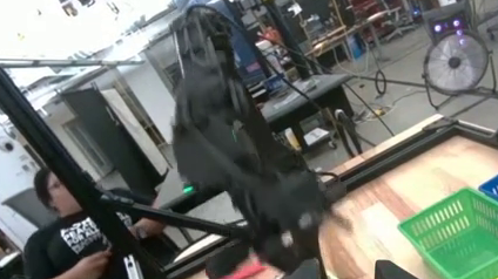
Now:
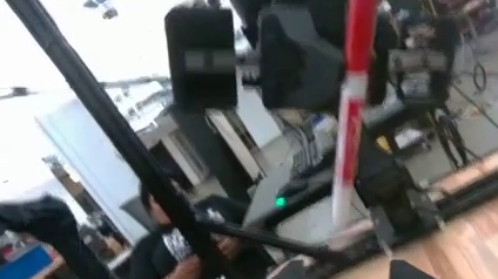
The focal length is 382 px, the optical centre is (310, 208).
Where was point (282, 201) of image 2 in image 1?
[190, 189]
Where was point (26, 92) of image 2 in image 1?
out of view
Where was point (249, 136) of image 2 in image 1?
[156, 130]
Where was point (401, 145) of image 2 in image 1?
[309, 143]
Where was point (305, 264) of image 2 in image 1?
[212, 242]
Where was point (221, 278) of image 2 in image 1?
[129, 256]
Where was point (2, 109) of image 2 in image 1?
out of view
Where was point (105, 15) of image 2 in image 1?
out of view
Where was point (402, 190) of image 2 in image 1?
[296, 172]
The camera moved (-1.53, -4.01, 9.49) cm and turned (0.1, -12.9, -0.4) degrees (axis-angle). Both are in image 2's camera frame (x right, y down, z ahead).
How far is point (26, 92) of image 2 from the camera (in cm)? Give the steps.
In image 1: out of view, so can't triangulate
Depth ≈ 327.2 cm
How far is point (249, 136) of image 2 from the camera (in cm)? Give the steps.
In image 1: (156, 130)
Lens distortion: small
Without the rotation = (156, 130) rotated by (-0.1, 12.9, 0.4) degrees = (250, 135)
Shift in x = 250 - 249 = 1 px, too small to triangulate
Depth ≈ 466.4 cm
